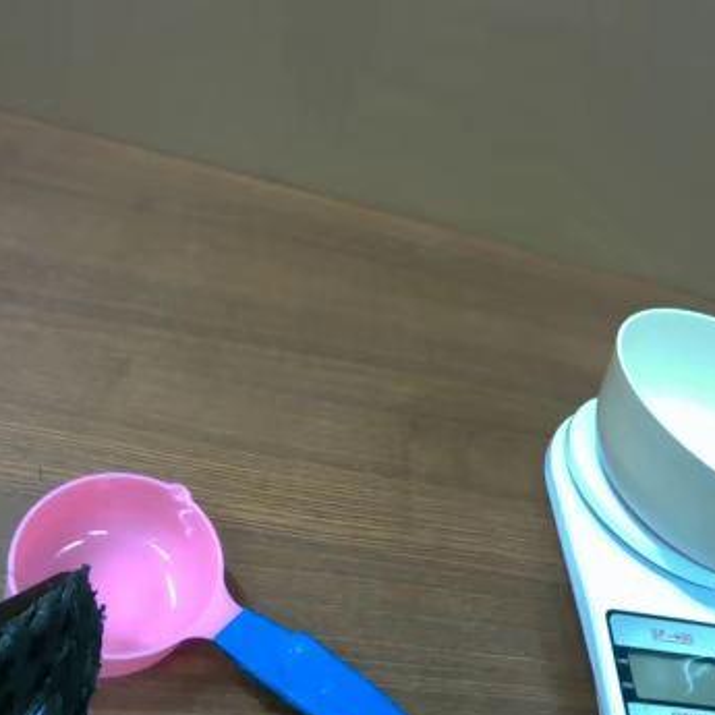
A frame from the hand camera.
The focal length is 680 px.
With x growing to the right, is centre_x minus the scale at (x=647, y=597)'s x less than zero? -> yes
Suppose the picture is rotated 180 degrees. Which side of the gripper would the scoop at (x=123, y=525) then be on, right or left? -> right
